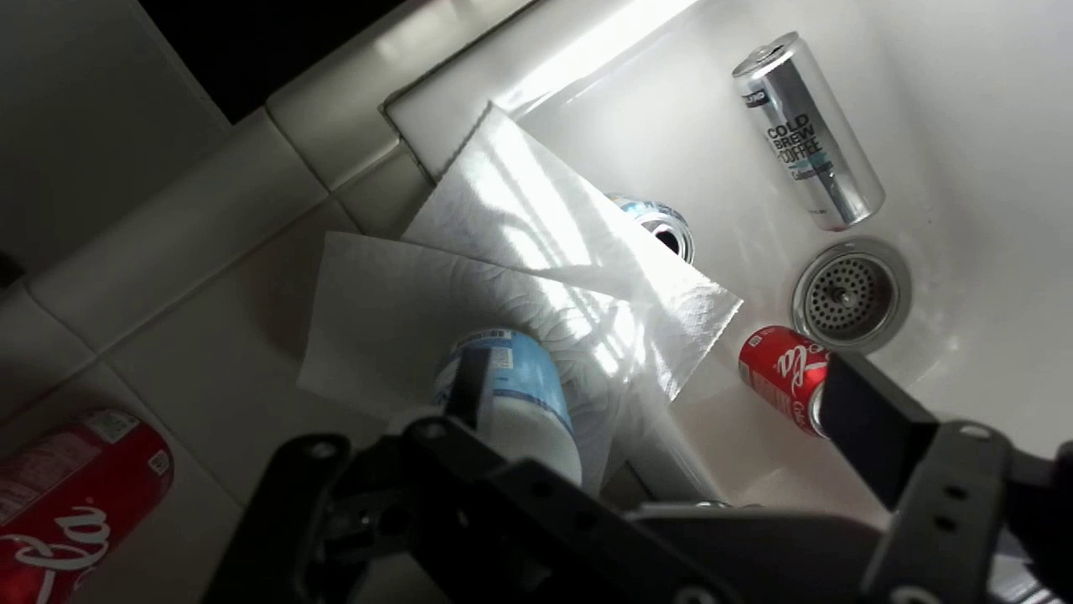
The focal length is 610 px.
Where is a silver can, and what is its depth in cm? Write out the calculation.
Position in the image: (808, 134)
Edges: (759, 47), (853, 225)
Span in pixels = √((853 - 759)² + (225 - 47)²) = 201 px
Real span ≈ 16.5 cm
Distance = focal length × real span / span in pixels = 610 × 16.5 / 201 = 50.1 cm
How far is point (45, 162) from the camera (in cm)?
39.6
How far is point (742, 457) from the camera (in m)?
0.60
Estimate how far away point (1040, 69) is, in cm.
46.0
